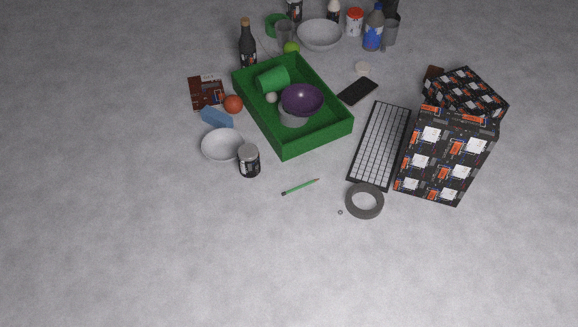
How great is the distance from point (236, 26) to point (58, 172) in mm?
888

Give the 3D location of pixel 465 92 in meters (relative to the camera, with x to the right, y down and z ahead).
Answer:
(0.577, -0.230, 1.375)

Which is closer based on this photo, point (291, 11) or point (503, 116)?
point (503, 116)

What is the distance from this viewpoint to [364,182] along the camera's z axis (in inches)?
49.03

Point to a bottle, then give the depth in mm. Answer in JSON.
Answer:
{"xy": [247, 45], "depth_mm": 1434}

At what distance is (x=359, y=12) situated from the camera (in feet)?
5.374

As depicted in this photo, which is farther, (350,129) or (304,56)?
(304,56)

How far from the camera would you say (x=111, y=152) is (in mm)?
1340

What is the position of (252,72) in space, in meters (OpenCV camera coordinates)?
(-0.130, -0.324, 1.501)

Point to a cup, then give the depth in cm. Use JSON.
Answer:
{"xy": [284, 27], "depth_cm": 165.1}

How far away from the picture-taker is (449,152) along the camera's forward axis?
3.489 feet

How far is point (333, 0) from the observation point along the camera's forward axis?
1641 mm

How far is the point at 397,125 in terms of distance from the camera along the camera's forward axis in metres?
1.393

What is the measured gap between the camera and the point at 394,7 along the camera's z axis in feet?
5.481

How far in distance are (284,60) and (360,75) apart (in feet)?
0.942

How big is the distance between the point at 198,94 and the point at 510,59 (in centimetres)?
119.1

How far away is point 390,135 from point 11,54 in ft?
4.803

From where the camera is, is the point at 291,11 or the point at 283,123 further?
the point at 291,11

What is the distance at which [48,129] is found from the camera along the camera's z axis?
1.395 metres

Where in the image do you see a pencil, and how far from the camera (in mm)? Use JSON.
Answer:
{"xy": [298, 187], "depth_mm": 1252}
